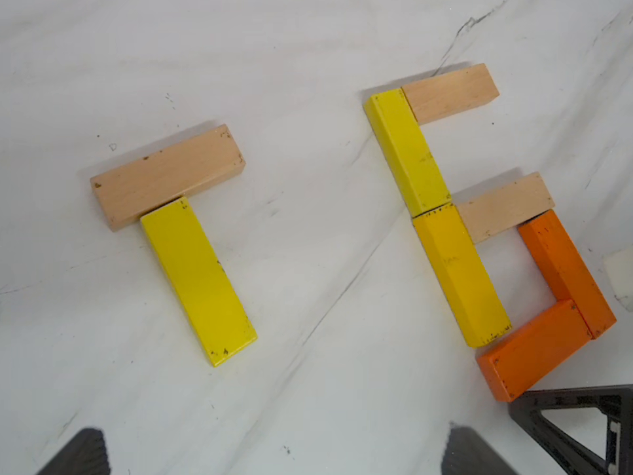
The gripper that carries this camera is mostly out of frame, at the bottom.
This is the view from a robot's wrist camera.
Is the beige plank at (x=198, y=162) within 2 centimeters of the gripper's line of approach?
no
How far ahead along the tool axis is the orange block at (x=525, y=356) from the TCP? Roughly is fine. Reply in plain English.
16 centimeters ahead.
can u tell if the orange block at (x=525, y=356) is left or right of gripper
Reply in plain English.
Right, that's it.
Quick check: fingertips to the yellow plank at (x=172, y=228), along the approach axis, how far? Roughly is fine. Reply in plain English.
Estimated 16 centimeters.
